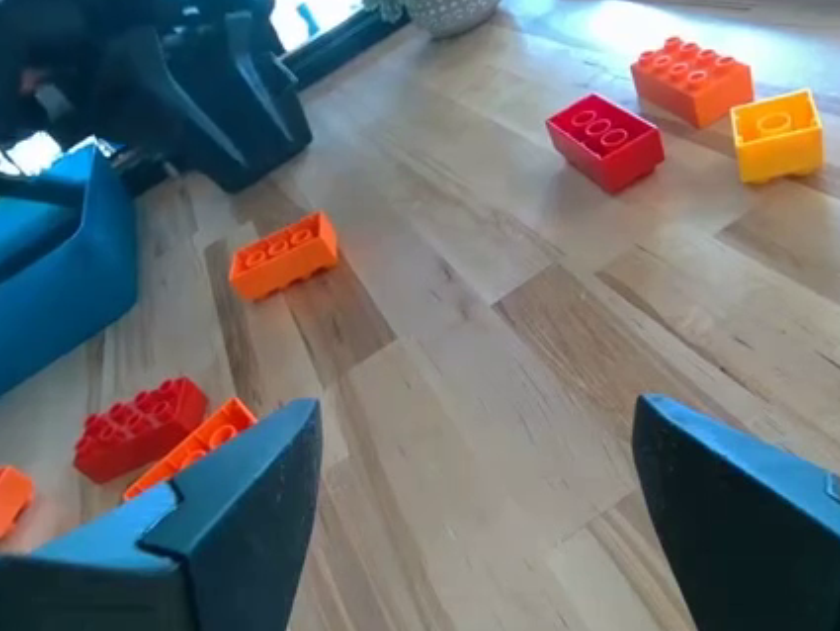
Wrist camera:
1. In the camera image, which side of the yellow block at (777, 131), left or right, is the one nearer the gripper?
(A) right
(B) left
B
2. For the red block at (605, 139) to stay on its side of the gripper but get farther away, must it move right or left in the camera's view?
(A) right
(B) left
A
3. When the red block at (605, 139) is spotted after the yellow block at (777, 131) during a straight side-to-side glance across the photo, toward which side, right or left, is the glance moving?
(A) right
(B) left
B
